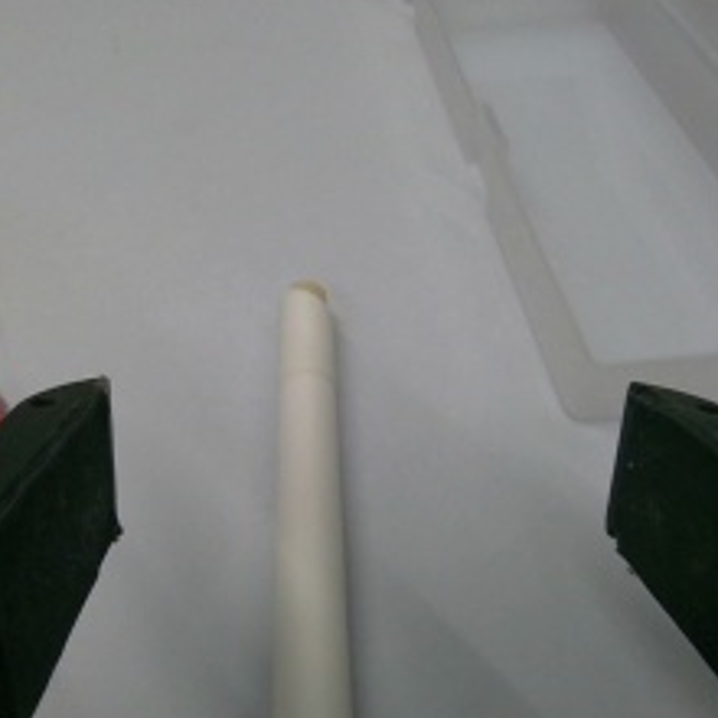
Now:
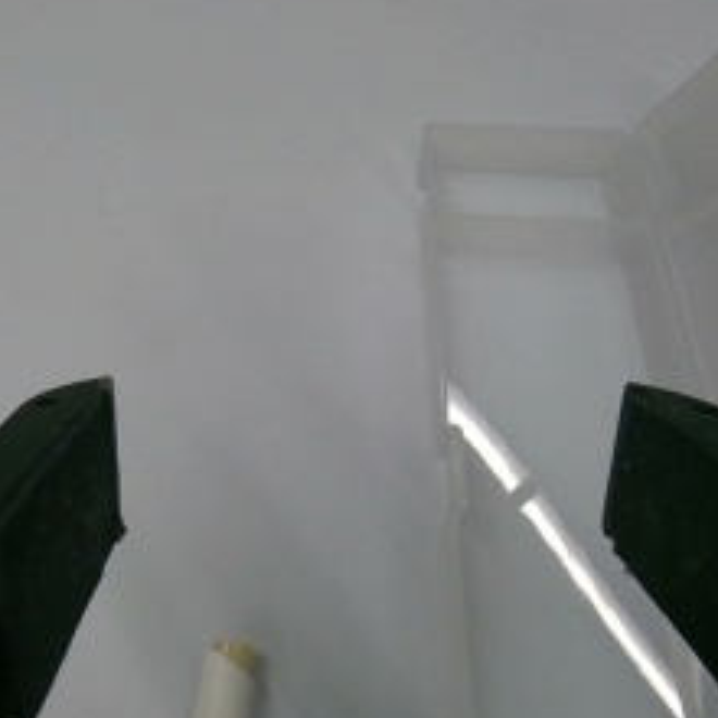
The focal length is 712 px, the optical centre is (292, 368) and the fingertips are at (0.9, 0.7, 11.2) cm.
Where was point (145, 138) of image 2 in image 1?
[149, 1]
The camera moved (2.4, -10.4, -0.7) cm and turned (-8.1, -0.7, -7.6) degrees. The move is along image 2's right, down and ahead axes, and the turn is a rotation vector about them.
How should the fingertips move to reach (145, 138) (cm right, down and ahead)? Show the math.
In image 1: (149, 1)
Lens distortion: small
With the camera's turn undone = (149, 1) rotated by (8.1, 0.7, 7.6) degrees = (207, -153)
Disparity in y = -153 - 138 = -291 px
Pixels from centre = -153 - 368 = -521 px
Depth = (focal length * move down - pixels from centre * move ahead) / disparity = (712 * (-10.4) - (-521) * (-0.7)) / (-291) = (-7404.8 - 364.7) / (-291) = -7769.5 / (-291) = 26.7 cm
Right of the camera = (x - centre x) * depth / focal length = (145 - 292) * 26.7 / 712 = -5.5 cm
Down from the camera = (y - centre y) * depth / focal length = (138 - 368) * 26.7 / 712 = -8.6 cm
Offset = (right, down, depth) - fingertips = (-5.5, -8.6, 26.7) - (0.9, 0.7, 11.2) = (-6.4, -9.3, 15.5) cm
If I closed now, would that point be between the fingertips? no
